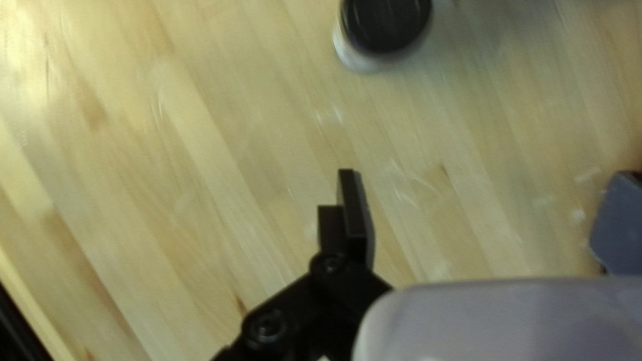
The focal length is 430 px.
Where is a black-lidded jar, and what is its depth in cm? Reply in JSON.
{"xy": [385, 8], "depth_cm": 20.9}
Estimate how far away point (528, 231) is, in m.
0.34
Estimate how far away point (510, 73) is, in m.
0.32
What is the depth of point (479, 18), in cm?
31.0
